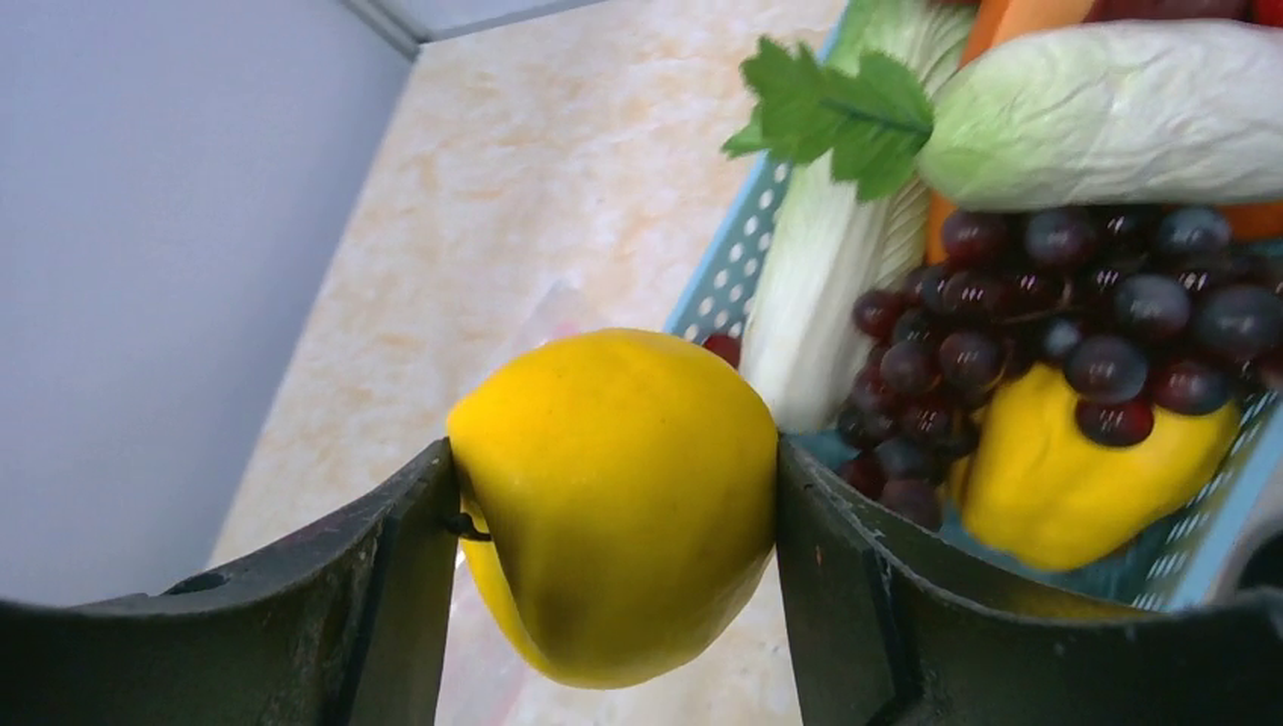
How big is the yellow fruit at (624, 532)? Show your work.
Real size ≈ 7.1 cm
Endpoints: (599, 332), (643, 682)
Size in the image = √((643 − 599)² + (682 − 332)²) = 353 px
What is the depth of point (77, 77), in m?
0.53
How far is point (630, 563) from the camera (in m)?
0.12
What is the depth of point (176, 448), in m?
0.63
